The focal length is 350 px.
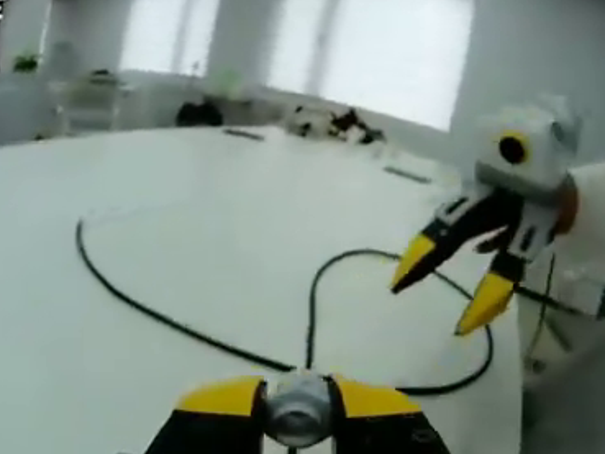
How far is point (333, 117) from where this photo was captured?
73.09 inches

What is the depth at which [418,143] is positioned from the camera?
2371 mm

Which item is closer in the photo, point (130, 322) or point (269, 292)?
point (130, 322)

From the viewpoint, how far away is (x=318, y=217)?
2.154 ft

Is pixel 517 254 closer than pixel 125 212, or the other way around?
pixel 517 254

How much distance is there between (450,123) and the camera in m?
2.218

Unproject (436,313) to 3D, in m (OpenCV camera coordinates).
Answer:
(0.173, 0.111, 0.413)

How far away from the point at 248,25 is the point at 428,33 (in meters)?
1.560

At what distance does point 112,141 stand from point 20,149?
0.947ft

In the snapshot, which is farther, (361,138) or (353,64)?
(353,64)

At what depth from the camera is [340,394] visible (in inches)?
3.78

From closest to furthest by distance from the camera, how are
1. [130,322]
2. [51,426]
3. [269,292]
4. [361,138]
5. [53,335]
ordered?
[51,426]
[53,335]
[130,322]
[269,292]
[361,138]

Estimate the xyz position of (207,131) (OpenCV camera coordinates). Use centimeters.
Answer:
(-36.9, -37.1, 128.3)

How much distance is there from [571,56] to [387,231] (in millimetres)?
2258

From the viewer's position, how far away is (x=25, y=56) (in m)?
2.192

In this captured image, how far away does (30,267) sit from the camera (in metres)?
0.303

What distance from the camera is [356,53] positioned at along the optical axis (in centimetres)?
236.9

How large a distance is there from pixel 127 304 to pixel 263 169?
640 mm

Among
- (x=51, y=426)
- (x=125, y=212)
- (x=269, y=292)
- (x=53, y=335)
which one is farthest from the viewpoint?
(x=125, y=212)

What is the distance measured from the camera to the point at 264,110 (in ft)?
7.952

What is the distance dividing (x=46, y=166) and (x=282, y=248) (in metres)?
0.571

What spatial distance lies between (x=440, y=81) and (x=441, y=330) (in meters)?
2.268

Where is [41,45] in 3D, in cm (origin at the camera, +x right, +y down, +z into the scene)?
(-400.1, -280.9, 366.8)
